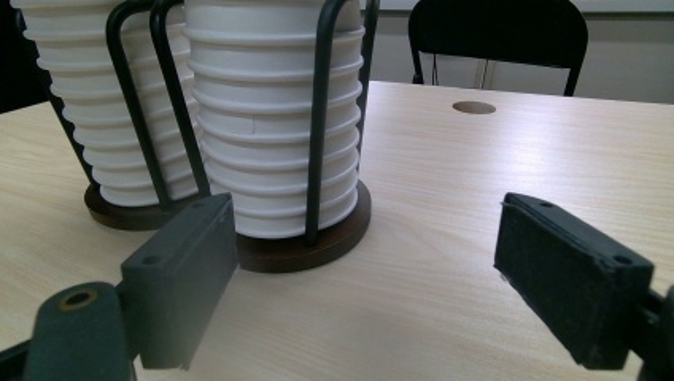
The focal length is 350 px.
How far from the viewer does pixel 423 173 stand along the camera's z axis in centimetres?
27.4

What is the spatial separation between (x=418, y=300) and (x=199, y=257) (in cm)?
12.0

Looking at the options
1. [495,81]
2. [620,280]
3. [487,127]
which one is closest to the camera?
[620,280]

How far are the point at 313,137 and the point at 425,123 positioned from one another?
0.244 metres

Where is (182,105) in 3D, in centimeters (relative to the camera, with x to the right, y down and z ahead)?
(-7.7, -4.2, 17.2)

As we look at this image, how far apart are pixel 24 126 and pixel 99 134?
0.975ft

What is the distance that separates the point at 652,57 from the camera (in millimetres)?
1168

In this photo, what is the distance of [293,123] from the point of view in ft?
0.507

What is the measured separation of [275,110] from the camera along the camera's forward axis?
14.8cm

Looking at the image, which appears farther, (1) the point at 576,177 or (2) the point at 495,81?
(2) the point at 495,81

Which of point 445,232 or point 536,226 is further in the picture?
point 445,232

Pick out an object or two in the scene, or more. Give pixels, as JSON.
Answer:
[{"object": "black wire holder", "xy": [318, 134]}]

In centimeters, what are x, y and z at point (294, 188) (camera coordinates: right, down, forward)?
(-2.0, -0.1, 16.9)

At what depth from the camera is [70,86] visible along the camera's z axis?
0.183 m

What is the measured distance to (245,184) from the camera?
6.68 inches

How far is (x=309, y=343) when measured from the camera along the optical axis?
0.148m

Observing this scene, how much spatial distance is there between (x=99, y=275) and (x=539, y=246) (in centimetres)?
20.7

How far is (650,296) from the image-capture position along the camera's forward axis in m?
0.064
